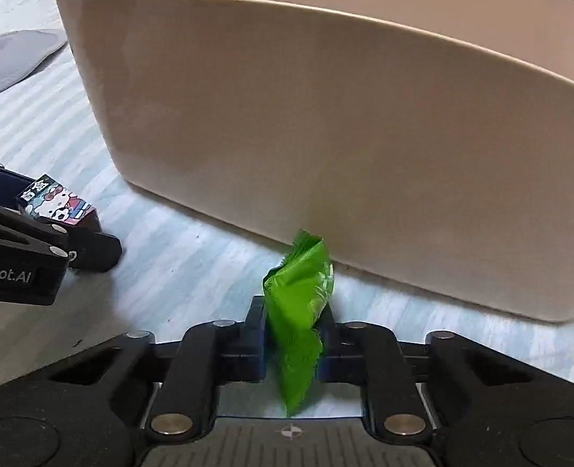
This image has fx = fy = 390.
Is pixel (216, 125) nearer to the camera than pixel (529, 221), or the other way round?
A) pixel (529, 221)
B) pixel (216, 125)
A
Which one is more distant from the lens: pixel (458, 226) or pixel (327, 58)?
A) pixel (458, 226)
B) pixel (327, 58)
A
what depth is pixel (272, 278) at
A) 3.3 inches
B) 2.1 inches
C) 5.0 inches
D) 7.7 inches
C
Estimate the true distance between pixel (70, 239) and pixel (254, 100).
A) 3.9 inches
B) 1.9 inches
A
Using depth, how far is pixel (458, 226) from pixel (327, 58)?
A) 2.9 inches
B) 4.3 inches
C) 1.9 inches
A
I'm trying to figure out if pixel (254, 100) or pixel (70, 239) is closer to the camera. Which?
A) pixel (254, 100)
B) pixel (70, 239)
A
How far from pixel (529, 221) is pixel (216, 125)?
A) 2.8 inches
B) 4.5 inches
B
